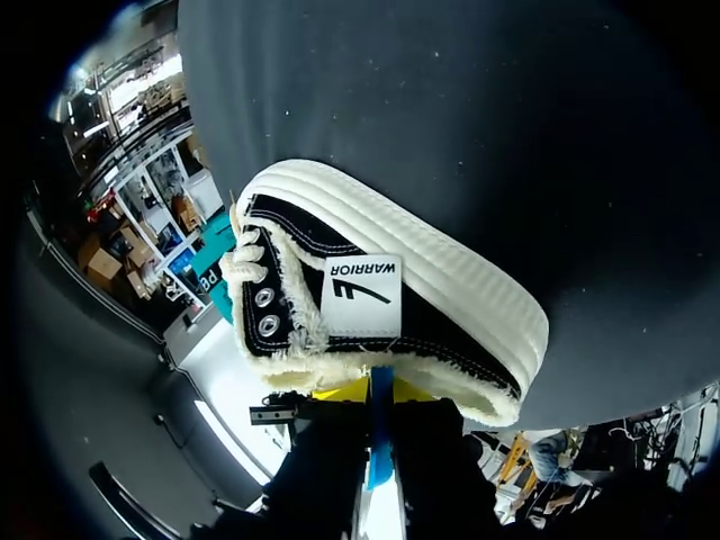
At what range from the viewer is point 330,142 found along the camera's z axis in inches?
4.64

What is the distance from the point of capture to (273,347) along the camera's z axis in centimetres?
8.9

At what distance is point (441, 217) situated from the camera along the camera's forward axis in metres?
0.106

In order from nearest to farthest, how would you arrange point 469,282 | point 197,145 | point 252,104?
point 469,282 < point 252,104 < point 197,145

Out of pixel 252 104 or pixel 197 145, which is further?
pixel 197 145

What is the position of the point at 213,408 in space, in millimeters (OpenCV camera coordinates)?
(-2237, 1683, 2371)

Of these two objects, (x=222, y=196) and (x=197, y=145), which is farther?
(x=197, y=145)

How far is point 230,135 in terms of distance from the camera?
20.1cm

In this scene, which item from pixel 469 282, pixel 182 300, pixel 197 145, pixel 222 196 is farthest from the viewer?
pixel 182 300

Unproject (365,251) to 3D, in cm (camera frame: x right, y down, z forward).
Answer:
(-0.5, -1.5, 10.3)

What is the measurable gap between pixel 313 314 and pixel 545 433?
2.808 metres

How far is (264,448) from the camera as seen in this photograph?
230.1 centimetres

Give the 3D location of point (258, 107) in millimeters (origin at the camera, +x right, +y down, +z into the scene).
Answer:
(-95, -146, 133)

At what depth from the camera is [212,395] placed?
8.104ft

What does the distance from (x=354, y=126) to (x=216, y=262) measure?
0.475 meters

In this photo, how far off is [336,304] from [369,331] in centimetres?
1.8

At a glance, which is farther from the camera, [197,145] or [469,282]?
[197,145]

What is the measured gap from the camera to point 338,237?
0.359 ft

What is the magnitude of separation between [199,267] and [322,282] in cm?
49.2

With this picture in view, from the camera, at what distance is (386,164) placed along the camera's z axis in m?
0.106

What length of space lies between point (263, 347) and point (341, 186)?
0.091 m

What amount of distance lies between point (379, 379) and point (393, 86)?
123mm

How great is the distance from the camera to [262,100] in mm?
124
